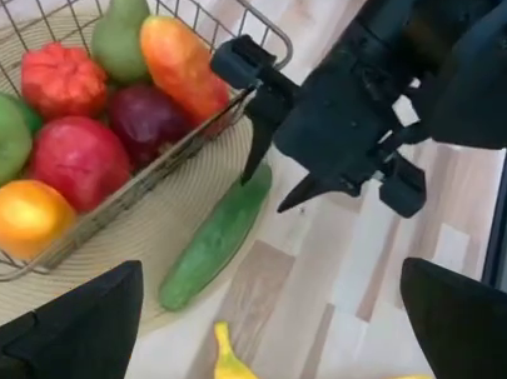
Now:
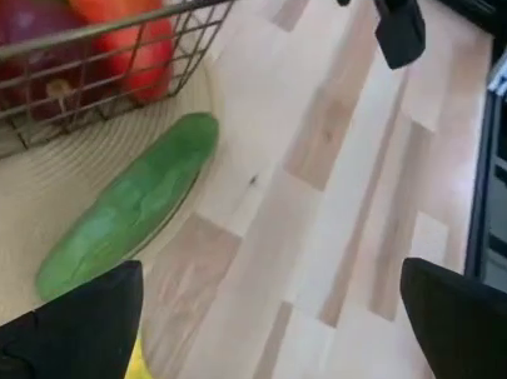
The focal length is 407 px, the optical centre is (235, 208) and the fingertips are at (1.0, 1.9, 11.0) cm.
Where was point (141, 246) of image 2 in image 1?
[222, 266]
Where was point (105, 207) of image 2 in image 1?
[199, 242]
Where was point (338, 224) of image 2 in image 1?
[371, 240]
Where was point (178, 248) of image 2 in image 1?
[248, 266]
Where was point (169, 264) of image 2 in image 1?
[243, 279]
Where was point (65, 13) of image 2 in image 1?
[158, 94]
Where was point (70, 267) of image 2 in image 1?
[180, 285]
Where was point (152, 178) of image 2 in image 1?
[227, 219]
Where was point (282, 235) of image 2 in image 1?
[326, 253]
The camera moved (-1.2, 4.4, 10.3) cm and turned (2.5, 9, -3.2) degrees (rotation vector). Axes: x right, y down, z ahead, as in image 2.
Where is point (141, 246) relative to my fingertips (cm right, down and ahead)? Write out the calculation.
Match in image 1: (222, 266)
Lens distortion: small
Corrected for the turn = (222, 266) rotated by (-2.5, -9, 3.2) degrees = (153, 283)
Disparity in y = 283 − 246 = 37 px
Pixels from centre = 283 − 208 = 75 px
Depth = (focal length × move down − pixels from centre × move ahead) ÷ disparity = (407 × 4.4 − 75 × 10.3) ÷ 37 = (1790.8 − 772.5) ÷ 37 = 1018.3 ÷ 37 = 27.5 cm
Right of the camera = (x − centre x) × depth ÷ focal length = (141 − 235) × 27.5 ÷ 407 = -6.4 cm
Down from the camera = (y − centre y) × depth ÷ focal length = (246 − 208) × 27.5 ÷ 407 = 2.6 cm
From the fingertips = (right, down, depth) − fingertips = (-6.4, 2.6, 27.5) − (1.0, 1.9, 11.0) = (-7.4, 0.7, 16.5) cm
Between the fingers? no
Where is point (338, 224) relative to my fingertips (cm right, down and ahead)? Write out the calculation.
Match in image 1: (371, 240)
Lens distortion: small
Corrected for the turn = (371, 240) rotated by (-2.5, -9, 3.2) degrees = (301, 262)
Disparity in y = 262 − 224 = 38 px
Pixels from centre = 262 − 208 = 54 px
Depth = (focal length × move down − pixels from centre × move ahead) ÷ disparity = (407 × 4.4 − 54 × 10.3) ÷ 38 = (1790.8 − 556.2) ÷ 38 = 1234.6 ÷ 38 = 32.5 cm
Right of the camera = (x − centre x) × depth ÷ focal length = (338 − 235) × 32.5 ÷ 407 = 8.2 cm
Down from the camera = (y − centre y) × depth ÷ focal length = (224 − 208) × 32.5 ÷ 407 = 1.3 cm
From the fingertips = (right, down, depth) − fingertips = (8.2, 1.3, 32.5) − (1.0, 1.9, 11.0) = (7.2, -0.6, 21.5) cm
Between the fingers? no
